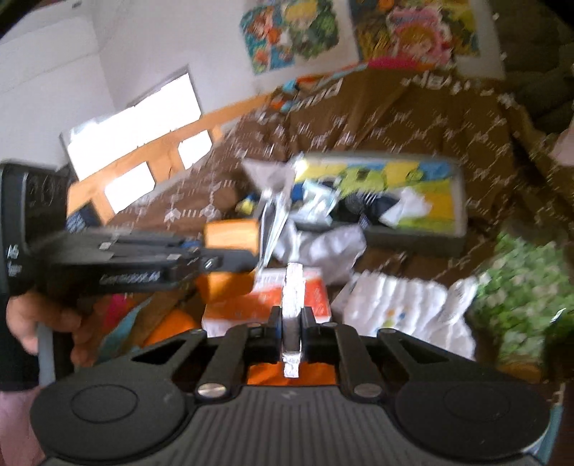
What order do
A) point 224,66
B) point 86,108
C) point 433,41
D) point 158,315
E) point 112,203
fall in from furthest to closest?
point 86,108, point 224,66, point 433,41, point 112,203, point 158,315

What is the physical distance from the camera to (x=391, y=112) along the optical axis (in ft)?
1.851

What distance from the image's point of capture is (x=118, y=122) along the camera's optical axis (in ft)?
5.629

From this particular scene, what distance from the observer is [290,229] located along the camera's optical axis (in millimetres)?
384

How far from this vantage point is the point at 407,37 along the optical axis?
745 mm

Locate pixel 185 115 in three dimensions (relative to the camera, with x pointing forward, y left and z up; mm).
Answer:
(1608, 747, 948)

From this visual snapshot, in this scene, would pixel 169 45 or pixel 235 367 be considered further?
pixel 169 45

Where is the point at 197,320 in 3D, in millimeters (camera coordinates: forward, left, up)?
(300, 112, -86)

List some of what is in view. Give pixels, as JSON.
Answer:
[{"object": "thin silvery-white strip", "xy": [292, 286]}]

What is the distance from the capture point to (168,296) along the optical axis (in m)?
0.317

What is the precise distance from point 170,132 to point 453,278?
0.772 metres

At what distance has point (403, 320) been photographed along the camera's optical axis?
209 mm

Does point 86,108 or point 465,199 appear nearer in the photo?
point 465,199

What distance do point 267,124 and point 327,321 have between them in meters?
0.741

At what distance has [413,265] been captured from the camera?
307 mm

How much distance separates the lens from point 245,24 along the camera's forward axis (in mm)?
1006

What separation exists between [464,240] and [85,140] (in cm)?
230.7

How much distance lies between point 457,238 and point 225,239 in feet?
0.890
